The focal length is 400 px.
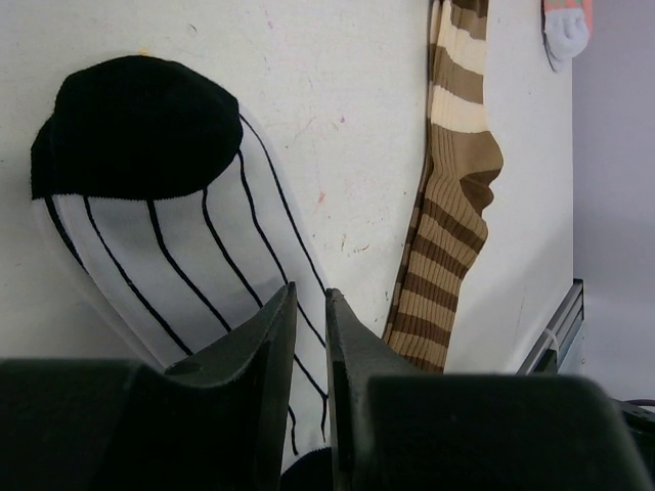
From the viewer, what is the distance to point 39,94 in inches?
4.25

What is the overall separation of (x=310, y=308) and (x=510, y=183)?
0.893ft

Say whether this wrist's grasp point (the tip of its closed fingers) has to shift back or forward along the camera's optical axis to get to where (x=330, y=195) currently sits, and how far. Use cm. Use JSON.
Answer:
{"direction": "forward", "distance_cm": 4.6}

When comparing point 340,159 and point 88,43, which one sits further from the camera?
point 340,159

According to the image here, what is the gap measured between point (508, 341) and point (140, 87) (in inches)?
15.65

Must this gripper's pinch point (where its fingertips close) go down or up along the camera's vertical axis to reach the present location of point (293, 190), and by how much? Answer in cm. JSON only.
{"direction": "up", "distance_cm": 4.3}

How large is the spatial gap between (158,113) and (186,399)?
0.311 feet

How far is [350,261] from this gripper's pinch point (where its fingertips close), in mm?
65

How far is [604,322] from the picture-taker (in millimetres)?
630

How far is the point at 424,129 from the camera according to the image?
0.837 ft

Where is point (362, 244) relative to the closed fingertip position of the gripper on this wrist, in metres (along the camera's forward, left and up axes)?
(0.067, -0.026, 0.019)

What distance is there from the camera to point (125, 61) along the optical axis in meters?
0.111

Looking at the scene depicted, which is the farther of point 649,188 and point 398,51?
point 649,188

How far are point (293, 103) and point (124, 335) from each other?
0.114 m

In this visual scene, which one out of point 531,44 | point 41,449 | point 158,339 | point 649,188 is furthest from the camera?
point 649,188

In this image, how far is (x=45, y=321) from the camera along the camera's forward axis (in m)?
0.112

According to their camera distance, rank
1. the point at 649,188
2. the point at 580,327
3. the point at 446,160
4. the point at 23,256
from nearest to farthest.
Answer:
1. the point at 23,256
2. the point at 446,160
3. the point at 649,188
4. the point at 580,327

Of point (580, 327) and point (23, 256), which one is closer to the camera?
point (23, 256)

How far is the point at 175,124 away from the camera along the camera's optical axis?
0.116 meters

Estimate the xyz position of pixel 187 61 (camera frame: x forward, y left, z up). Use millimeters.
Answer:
(138, 48, 65)

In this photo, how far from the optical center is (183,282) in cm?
13.9

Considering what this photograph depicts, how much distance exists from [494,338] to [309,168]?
0.276 meters

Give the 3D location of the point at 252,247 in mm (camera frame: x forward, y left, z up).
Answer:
(162, 30, 0)

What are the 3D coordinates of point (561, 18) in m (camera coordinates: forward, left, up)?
(0.406, -0.241, 0.235)

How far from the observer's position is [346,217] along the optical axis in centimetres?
20.6

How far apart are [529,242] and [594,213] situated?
0.235 metres

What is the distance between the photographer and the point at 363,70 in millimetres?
207
